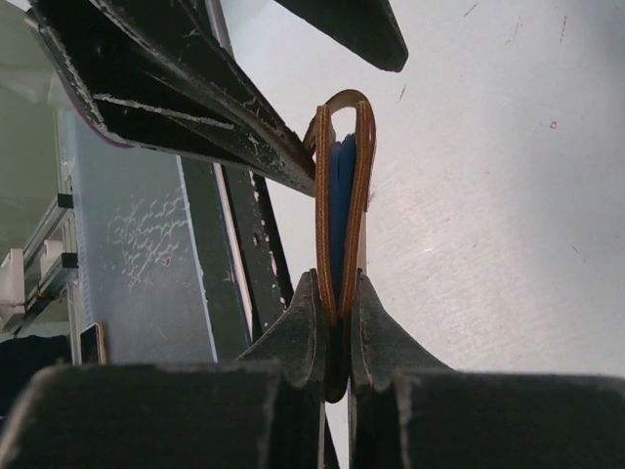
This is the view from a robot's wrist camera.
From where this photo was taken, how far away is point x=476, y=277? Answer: 26.7 cm
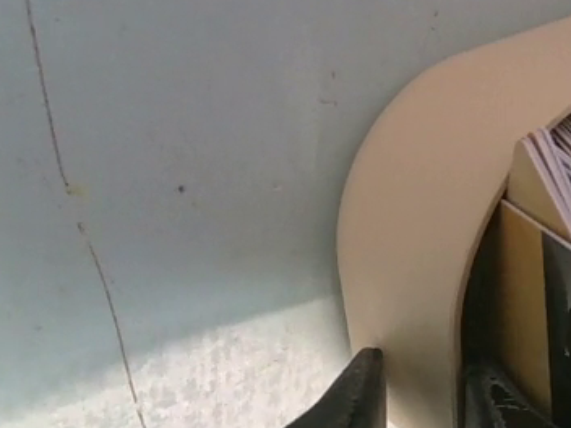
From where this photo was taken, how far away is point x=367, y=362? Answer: 12.7 cm
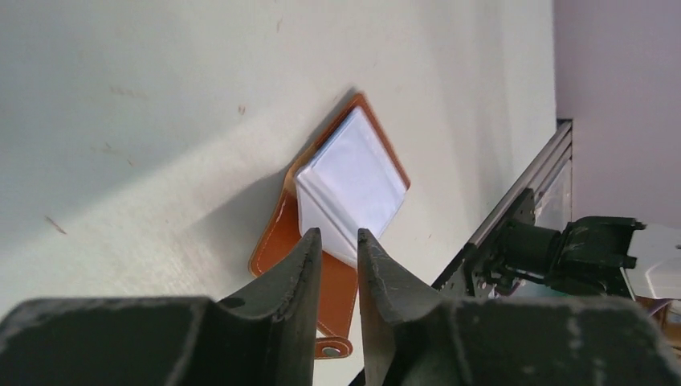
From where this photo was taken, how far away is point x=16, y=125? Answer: 13.7 cm
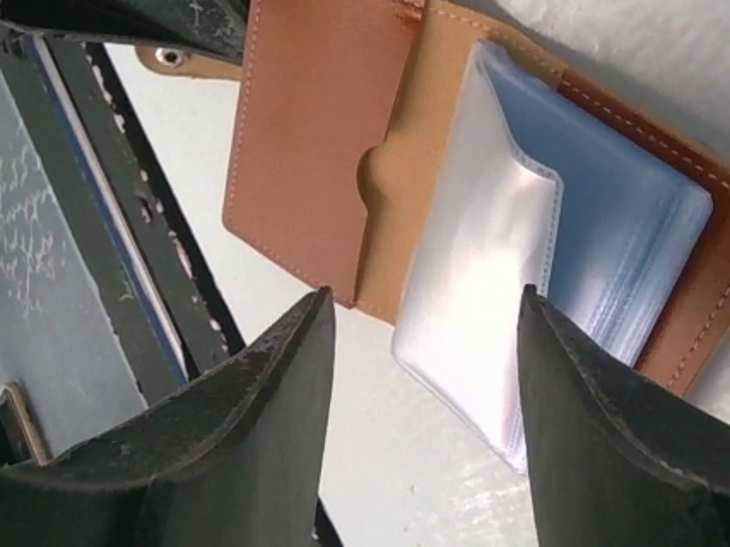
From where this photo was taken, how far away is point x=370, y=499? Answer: 28.8 cm
